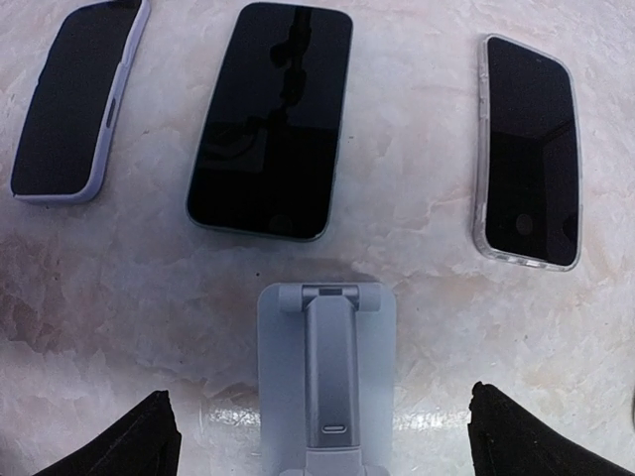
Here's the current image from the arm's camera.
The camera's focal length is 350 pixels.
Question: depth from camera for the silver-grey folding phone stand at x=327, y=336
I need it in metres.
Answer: The camera is 0.139 m from the silver-grey folding phone stand at x=327, y=336.

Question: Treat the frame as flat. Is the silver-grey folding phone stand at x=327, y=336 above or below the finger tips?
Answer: The silver-grey folding phone stand at x=327, y=336 appears above the finger tips in the frame.

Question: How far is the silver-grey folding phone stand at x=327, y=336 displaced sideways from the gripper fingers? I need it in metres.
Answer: Should be 0.003 m right.

